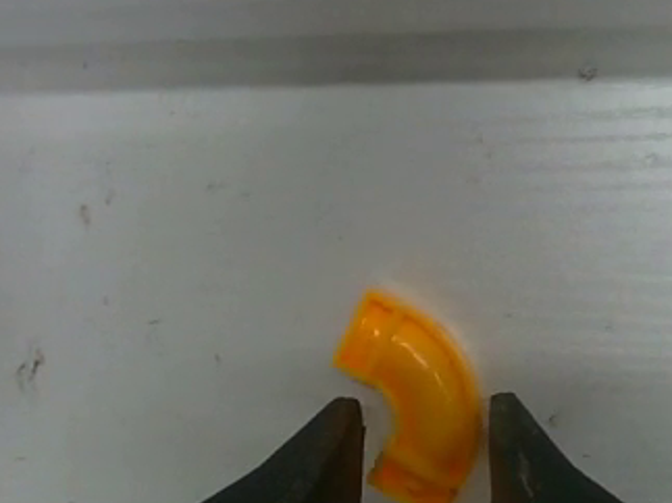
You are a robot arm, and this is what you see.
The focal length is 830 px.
Estimate the depth separation of pixel <36, 202> relative to pixel <600, 144>.
Answer: approx. 37 mm
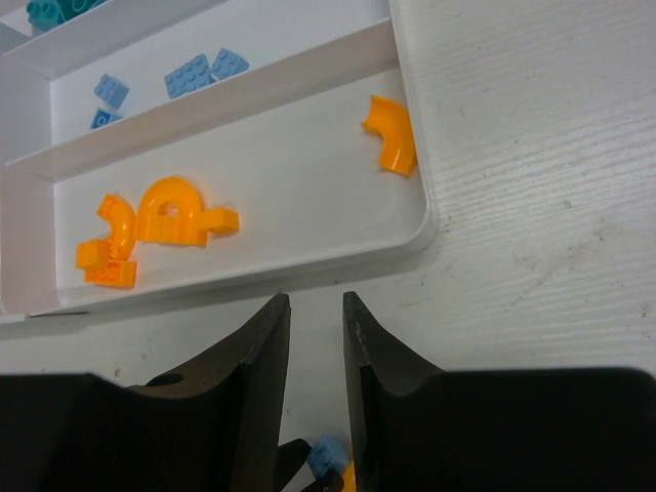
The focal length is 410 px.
Estimate the depth separation of pixel <154, 111> relative to pixel <506, 39>.
Answer: approx. 34 mm
